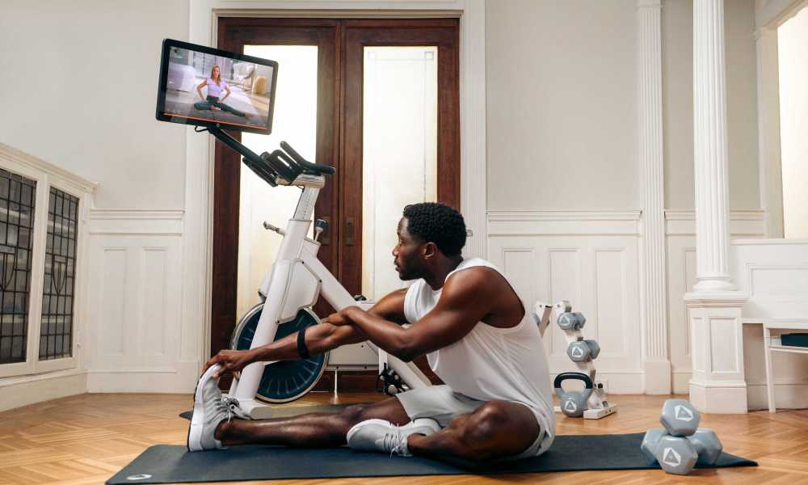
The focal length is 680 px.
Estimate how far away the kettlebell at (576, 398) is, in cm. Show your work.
Edge pixels: (574, 371), (574, 417)
Physical span: about 22.9 cm
Span in the image = 417 - 371 = 46 px
Distance from the camera = focal length * physical span / span in the image = 680 * 22.9 / 46 = 338.5 cm
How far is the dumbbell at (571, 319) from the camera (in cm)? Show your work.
Edge pixels: (556, 320), (585, 322)
Physical span: about 15.1 cm
Span in the image = sqrt((585 - 556)^2 + (322 - 320)^2) = 29 px
Distance from the camera = focal length * physical span / span in the image = 680 * 15.1 / 29 = 354.1 cm
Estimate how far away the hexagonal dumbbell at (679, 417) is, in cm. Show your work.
Edge pixels: (659, 417), (700, 417)
Physical span: about 12.5 cm
Span in the image = 700 - 659 = 41 px
Distance from the camera = focal length * physical span / span in the image = 680 * 12.5 / 41 = 207.3 cm
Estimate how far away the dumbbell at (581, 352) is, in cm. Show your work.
Edge pixels: (566, 351), (600, 351)
Physical span: about 17.0 cm
Span in the image = 600 - 566 = 34 px
Distance from the camera = focal length * physical span / span in the image = 680 * 17.0 / 34 = 340.0 cm
